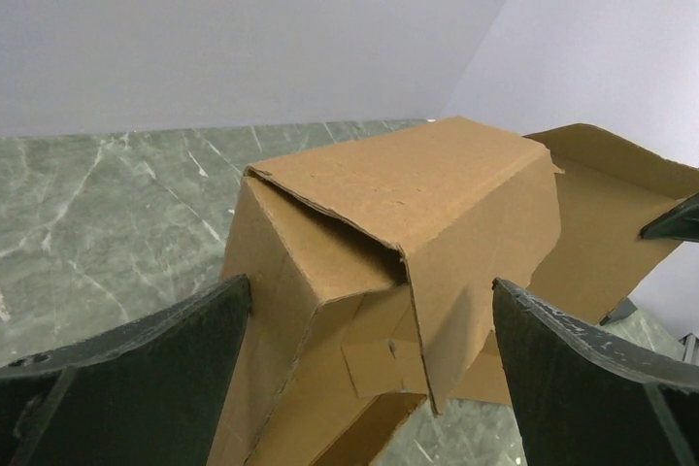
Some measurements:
What is the distance that the fingertips are from the box seen at <413, 204>, in millimetres? No need to be exact. Write numbers in words.
=> Thirty-five millimetres
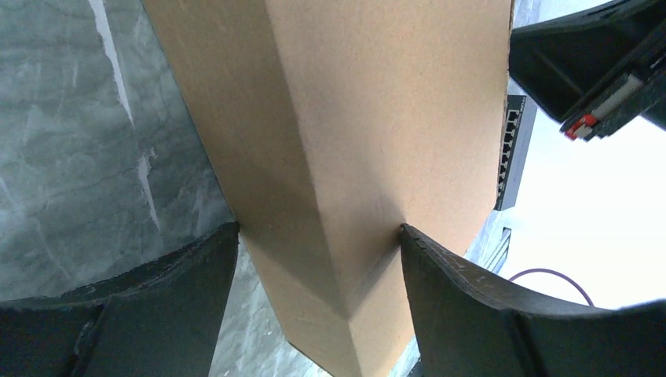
What is the distance that the fingertips are from the paper box seen at <353, 142>, in millimetres? No need to be exact. Write numbers in words.
=> Fifty-five millimetres
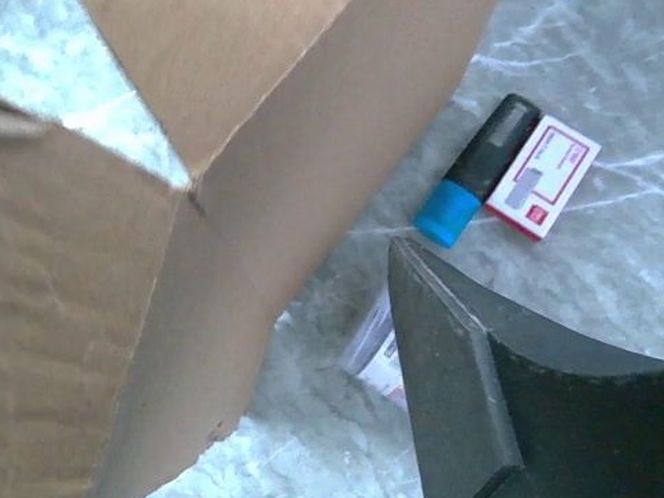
What is the distance that the fingertips are from the small white-and-red packet seen at <546, 179>, in millimetres? No need to be exact. Write numbers in words.
=> Two hundred fifty-three millimetres
